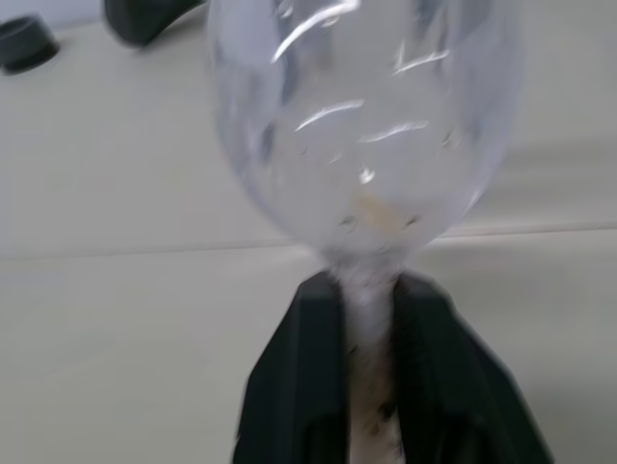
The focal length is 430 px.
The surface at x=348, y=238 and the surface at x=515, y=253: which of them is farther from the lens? the surface at x=515, y=253
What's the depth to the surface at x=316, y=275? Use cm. 8.7 cm
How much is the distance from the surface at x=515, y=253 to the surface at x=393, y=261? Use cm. 9.7 cm
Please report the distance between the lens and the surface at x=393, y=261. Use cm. 8.5 cm
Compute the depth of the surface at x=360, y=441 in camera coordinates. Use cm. 7.6 cm
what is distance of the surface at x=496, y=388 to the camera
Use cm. 6.1 cm
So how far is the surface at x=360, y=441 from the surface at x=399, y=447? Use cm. 0.7 cm
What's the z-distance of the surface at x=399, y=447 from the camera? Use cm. 7.6 cm
